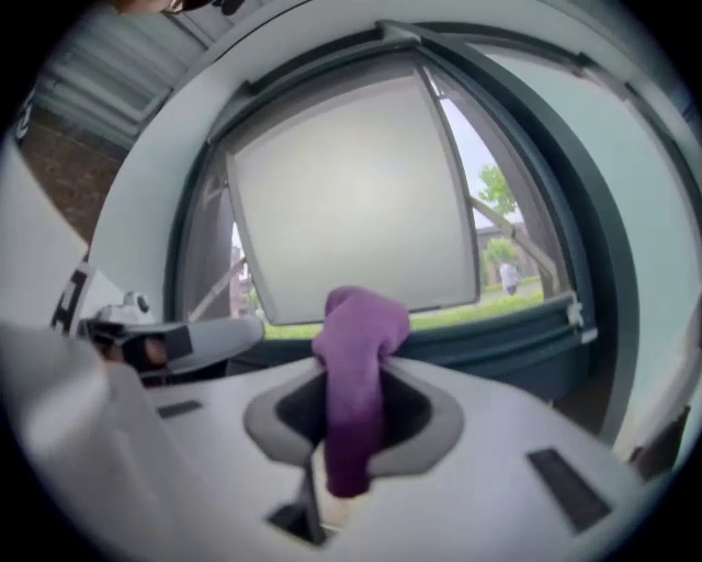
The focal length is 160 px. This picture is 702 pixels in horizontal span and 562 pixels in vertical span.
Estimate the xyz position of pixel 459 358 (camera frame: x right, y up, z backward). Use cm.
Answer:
(9.9, -7.6, -13.2)

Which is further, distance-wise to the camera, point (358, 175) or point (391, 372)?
point (358, 175)

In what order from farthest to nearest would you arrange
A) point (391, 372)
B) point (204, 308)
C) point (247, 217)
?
1. point (247, 217)
2. point (204, 308)
3. point (391, 372)

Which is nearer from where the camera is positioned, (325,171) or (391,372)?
(391,372)

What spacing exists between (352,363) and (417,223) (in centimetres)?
43.5

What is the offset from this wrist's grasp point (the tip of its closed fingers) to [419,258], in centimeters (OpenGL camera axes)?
(19.2, 10.9, -34.3)

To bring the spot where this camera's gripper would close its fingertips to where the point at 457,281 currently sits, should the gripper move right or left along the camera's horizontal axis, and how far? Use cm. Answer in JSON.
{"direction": "right", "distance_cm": 30.5}

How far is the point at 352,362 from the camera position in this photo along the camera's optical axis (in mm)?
84

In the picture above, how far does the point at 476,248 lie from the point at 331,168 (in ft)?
1.572

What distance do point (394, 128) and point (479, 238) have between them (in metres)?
0.391

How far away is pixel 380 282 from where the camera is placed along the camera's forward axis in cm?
49.8

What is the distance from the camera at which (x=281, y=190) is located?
511mm

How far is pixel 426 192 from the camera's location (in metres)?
0.402

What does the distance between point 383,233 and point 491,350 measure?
1.295 ft

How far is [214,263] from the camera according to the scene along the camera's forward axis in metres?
0.471

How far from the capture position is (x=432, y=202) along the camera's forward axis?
0.403 meters

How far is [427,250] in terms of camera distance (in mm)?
439

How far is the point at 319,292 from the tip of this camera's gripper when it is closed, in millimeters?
472

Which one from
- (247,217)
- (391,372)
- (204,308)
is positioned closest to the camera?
(391,372)

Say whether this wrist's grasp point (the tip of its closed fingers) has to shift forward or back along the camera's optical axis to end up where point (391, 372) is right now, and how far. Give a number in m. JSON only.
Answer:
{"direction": "back", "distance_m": 0.029}

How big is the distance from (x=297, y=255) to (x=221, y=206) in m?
0.368

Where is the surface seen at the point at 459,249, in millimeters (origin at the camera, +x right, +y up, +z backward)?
(292, 79, -413)

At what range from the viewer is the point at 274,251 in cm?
57.9

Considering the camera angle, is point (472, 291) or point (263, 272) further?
point (263, 272)

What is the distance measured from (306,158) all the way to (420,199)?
383 mm

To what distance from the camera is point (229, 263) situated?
54.7cm

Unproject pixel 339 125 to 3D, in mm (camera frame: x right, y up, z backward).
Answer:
(-46, 475, -407)
